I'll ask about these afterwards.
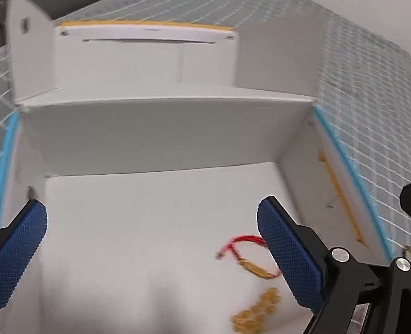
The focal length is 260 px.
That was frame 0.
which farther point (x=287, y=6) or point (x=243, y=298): point (x=287, y=6)
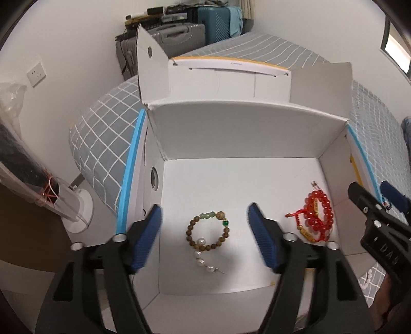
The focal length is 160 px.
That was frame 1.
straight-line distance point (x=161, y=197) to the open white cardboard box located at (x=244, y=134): 0.159 m
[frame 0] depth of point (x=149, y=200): 0.306 m
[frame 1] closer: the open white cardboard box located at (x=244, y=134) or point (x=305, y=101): the open white cardboard box located at (x=244, y=134)
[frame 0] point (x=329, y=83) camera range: 0.630 m
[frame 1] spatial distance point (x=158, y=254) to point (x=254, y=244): 0.140 m
